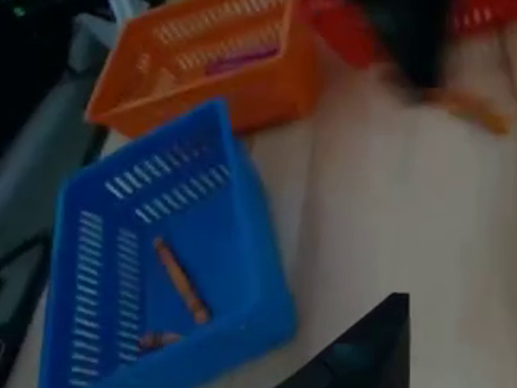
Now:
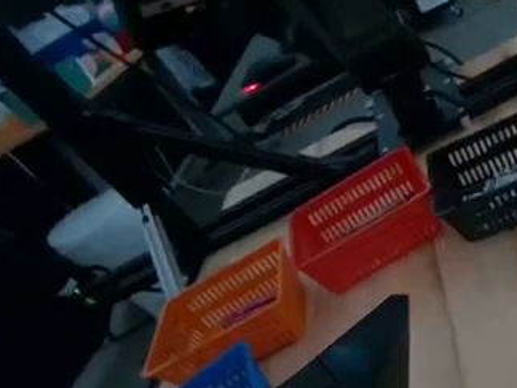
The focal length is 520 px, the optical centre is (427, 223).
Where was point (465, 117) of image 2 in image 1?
out of view
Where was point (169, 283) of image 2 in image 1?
[122, 5]
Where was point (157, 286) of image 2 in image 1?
[104, 10]
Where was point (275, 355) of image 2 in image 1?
[266, 131]
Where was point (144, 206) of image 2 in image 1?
out of view
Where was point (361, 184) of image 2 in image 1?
out of view
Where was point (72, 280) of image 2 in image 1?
out of view
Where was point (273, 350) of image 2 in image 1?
[265, 120]
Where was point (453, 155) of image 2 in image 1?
out of view
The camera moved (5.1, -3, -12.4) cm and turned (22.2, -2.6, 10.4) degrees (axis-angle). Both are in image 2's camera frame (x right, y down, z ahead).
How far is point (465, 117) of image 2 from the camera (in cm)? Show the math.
Same point in image 1: out of view, so can't triangulate
Depth by eye: about 64.2 cm
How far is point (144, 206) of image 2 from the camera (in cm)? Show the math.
Same point in image 1: out of view, so can't triangulate
Depth by eye: about 66.5 cm
